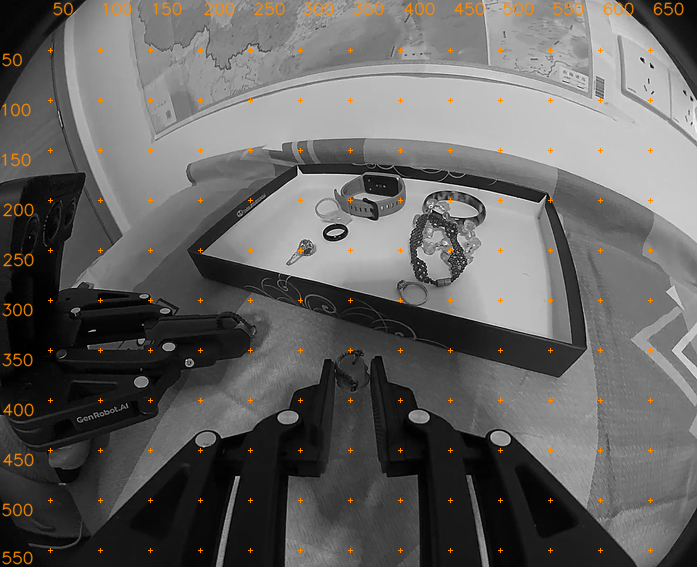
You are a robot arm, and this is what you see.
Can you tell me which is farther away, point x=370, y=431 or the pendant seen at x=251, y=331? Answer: the pendant seen at x=251, y=331
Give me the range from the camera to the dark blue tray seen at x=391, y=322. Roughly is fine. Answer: 0.15m
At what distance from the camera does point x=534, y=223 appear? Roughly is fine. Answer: 0.21m
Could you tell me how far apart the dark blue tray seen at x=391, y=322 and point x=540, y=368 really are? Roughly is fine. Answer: 0.09m
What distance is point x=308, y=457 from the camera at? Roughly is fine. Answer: 0.07m
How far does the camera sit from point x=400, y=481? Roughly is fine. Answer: 0.10m
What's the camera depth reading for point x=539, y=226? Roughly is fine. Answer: 0.21m
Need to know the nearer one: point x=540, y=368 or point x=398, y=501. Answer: point x=398, y=501
